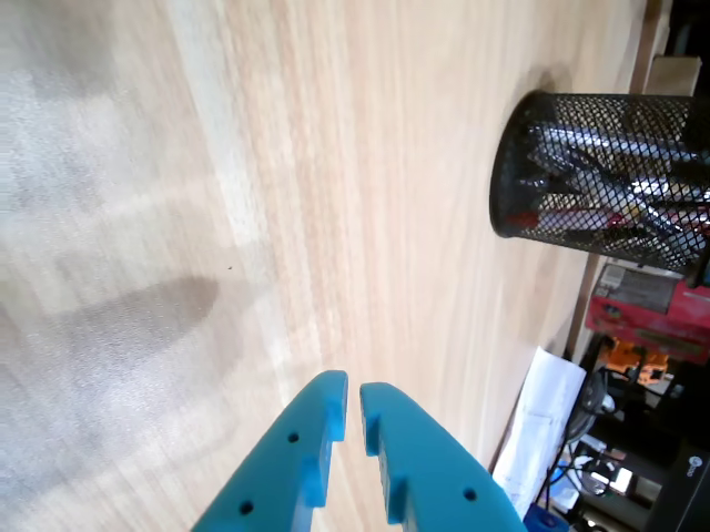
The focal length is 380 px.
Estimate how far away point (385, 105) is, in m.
0.171
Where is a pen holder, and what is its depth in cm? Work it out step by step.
Location: (602, 174)
Endpoints: (595, 253), (612, 94)
Size in the image = sqrt((612 - 595)^2 + (253 - 94)^2) = 160 px
True size ≈ 10.4 cm
Depth = focal length * true size / size in the image = 380 * 10.4 / 160 = 24.7 cm
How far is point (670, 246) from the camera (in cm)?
24.0
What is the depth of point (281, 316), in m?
0.163
